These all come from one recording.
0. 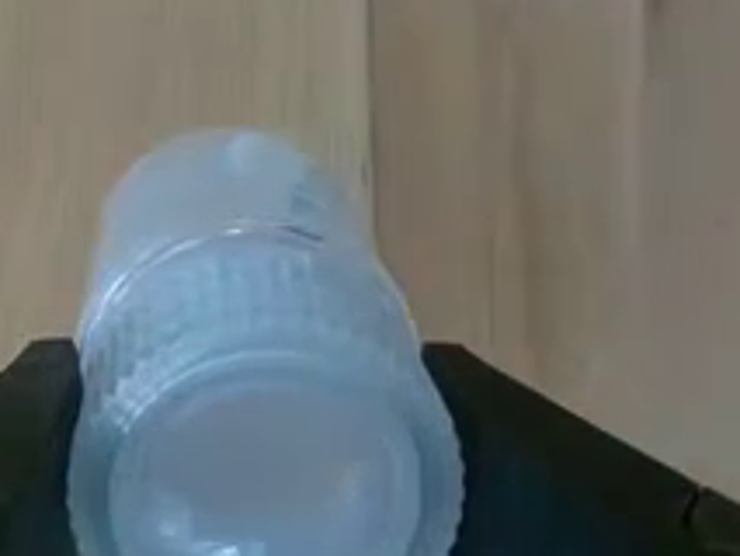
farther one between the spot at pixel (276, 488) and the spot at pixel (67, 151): The spot at pixel (67, 151)
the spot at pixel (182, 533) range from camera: 90 millimeters
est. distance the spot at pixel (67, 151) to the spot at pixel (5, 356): 33 millimeters
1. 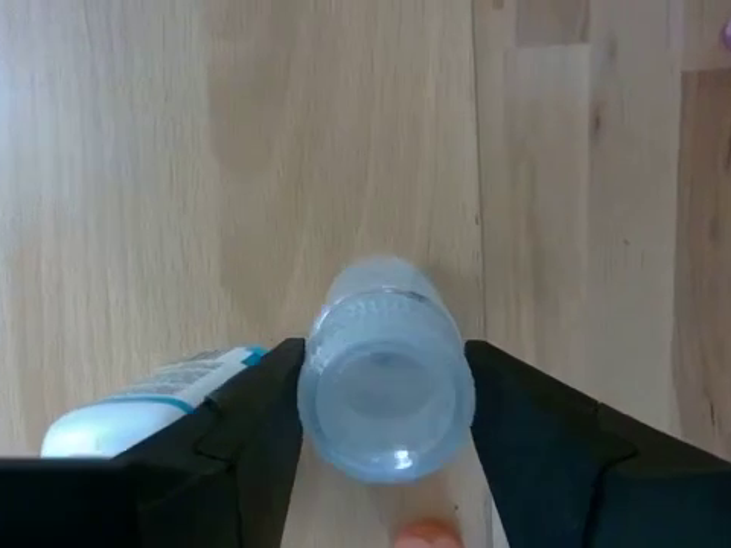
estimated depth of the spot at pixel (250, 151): 149 millimeters
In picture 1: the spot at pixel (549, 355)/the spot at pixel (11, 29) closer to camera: The spot at pixel (11, 29)
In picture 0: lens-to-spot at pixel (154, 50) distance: 164 millimeters
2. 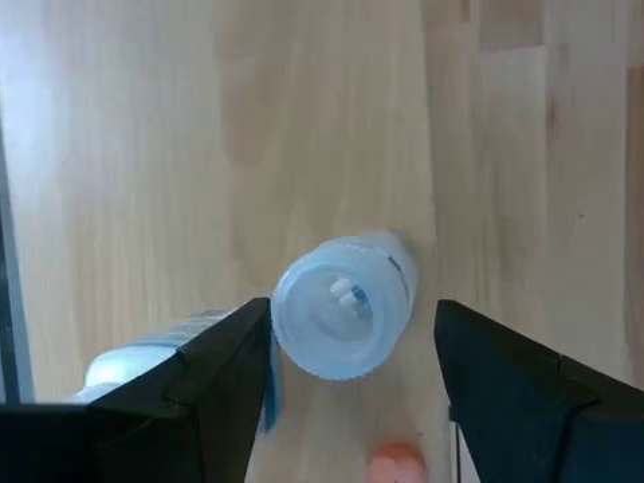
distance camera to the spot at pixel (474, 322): 90 millimeters
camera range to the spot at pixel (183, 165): 177 millimeters
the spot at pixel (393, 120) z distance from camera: 152 millimeters
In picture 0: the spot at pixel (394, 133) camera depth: 311 millimeters
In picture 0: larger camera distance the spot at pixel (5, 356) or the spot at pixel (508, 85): The spot at pixel (508, 85)
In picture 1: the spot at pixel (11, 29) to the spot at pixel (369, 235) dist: 140 millimeters
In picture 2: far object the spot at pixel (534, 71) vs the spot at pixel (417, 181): The spot at pixel (534, 71)
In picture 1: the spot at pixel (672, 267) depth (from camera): 268 millimeters
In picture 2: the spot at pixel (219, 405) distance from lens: 66 millimeters
